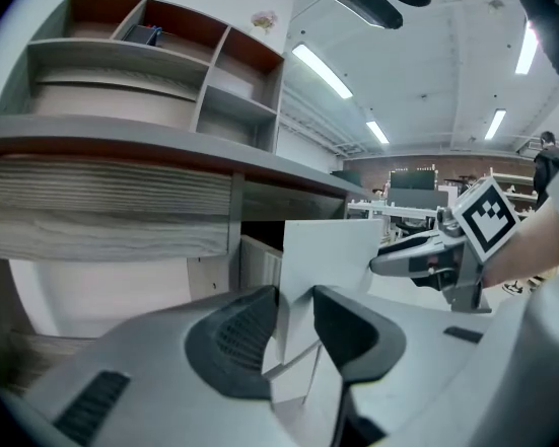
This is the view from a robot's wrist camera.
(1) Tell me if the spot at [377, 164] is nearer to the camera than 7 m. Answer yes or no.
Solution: Yes
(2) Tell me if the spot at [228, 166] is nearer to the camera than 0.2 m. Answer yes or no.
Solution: Yes
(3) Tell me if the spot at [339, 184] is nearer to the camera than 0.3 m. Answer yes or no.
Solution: Yes
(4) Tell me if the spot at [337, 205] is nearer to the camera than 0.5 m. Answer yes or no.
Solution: Yes
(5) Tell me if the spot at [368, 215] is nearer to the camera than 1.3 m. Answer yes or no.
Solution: No
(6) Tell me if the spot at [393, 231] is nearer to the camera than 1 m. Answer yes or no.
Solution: No
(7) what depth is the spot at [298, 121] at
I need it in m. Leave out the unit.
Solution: 3.36
